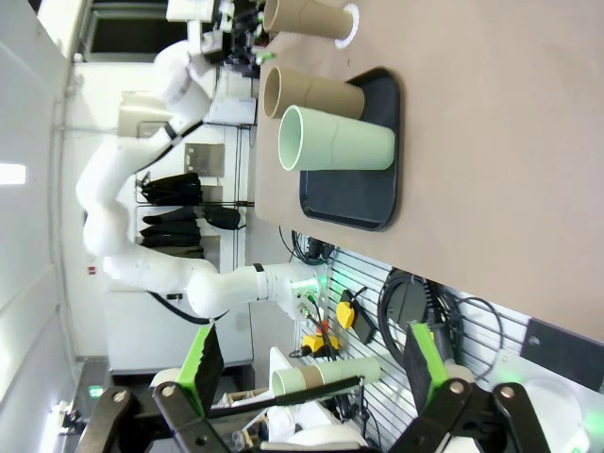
What's the distance from my viewpoint to the black tray at 357,198 (inches)? Digits only. Answer: 23.2
Measure the mint cup at 317,141 for me, longest side. (Unit: inches) Digits only. Answer: 6.7
distance from the mint cup at 317,141 to the black tray at 357,198 (inches)? Digits only. Answer: 7.6
How wide should I open the fingers to get around the mint cup at 317,141 (inches)? Digits only. Answer: 2.9
What's the distance to the mint cup at 317,141 from the camera position (inches)? Digits only. Answer: 16.5
